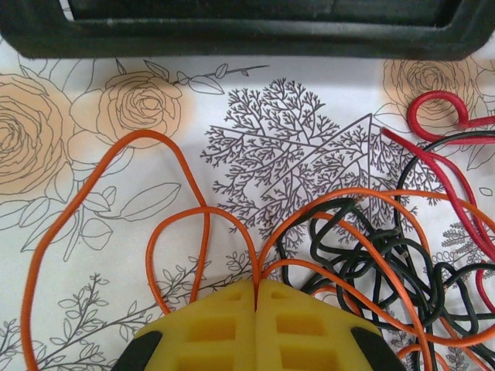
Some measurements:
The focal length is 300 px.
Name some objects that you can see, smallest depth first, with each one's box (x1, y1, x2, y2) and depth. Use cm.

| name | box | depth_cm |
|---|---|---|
| black plastic tray | [0, 0, 495, 60] | 7.6 |
| black cable | [276, 197, 495, 369] | 9.8 |
| red cable | [476, 270, 495, 313] | 10.7 |
| black cable | [394, 131, 495, 236] | 10.9 |
| red cable | [428, 153, 495, 250] | 10.9 |
| red cable | [408, 90, 495, 145] | 11.1 |

